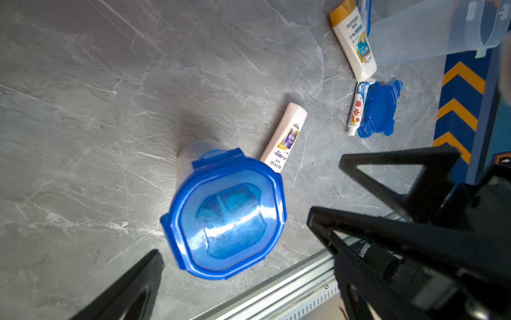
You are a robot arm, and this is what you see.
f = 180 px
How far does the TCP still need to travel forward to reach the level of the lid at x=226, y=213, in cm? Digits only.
2.4
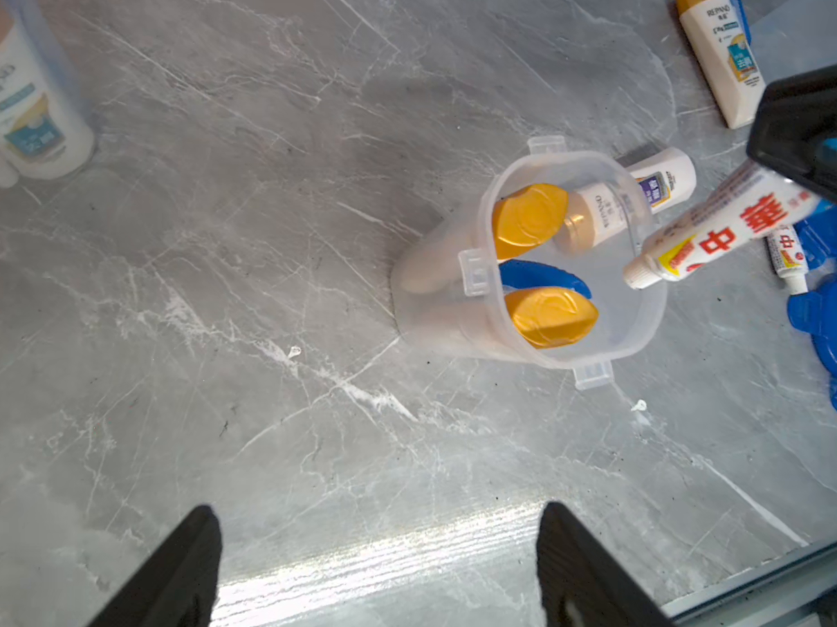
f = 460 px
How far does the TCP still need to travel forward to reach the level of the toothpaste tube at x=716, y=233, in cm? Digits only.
8.7
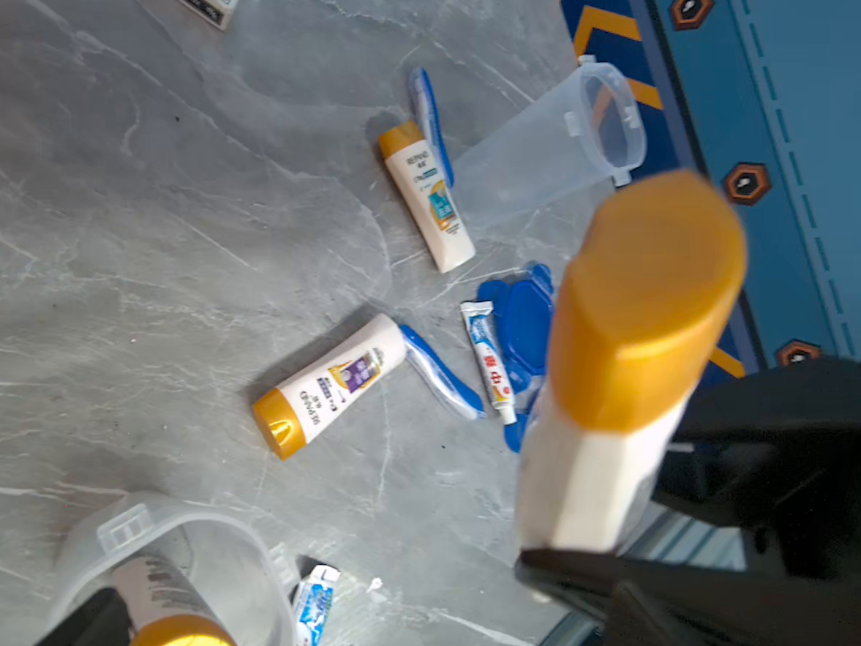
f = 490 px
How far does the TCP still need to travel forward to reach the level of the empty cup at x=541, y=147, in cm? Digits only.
32.2
